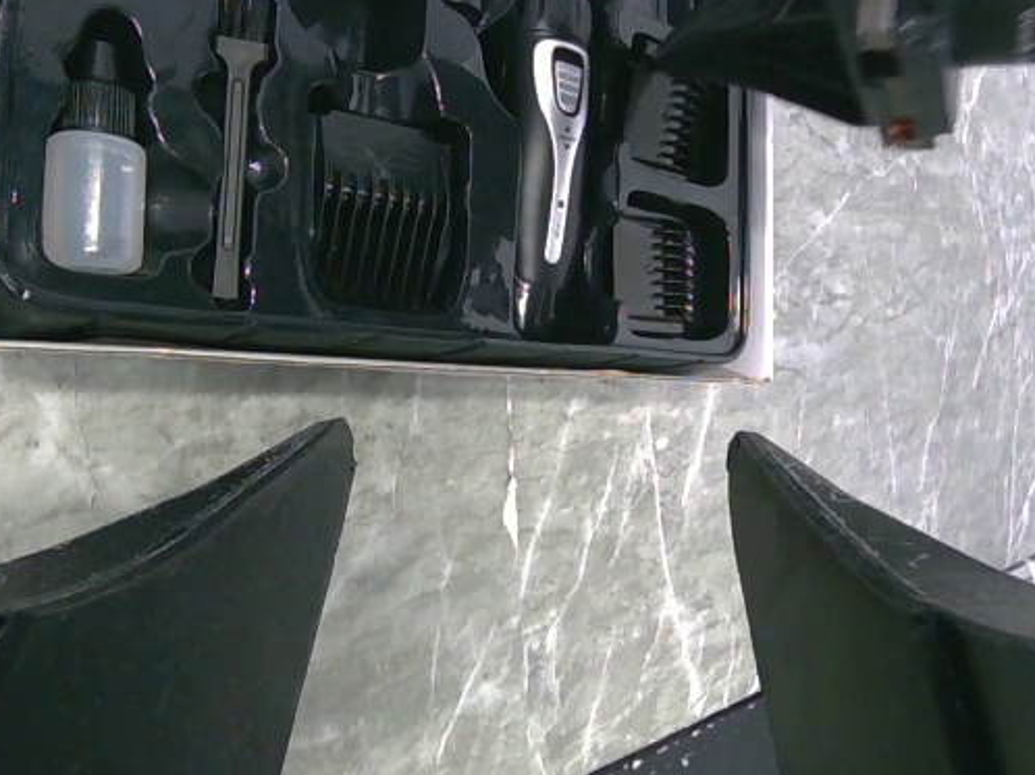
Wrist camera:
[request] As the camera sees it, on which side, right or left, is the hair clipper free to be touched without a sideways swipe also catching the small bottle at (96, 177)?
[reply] right
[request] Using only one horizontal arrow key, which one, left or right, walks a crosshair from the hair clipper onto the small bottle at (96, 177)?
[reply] left
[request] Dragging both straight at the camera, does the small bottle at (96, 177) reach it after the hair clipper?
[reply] no
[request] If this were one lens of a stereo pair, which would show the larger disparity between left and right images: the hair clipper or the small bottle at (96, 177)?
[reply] the small bottle
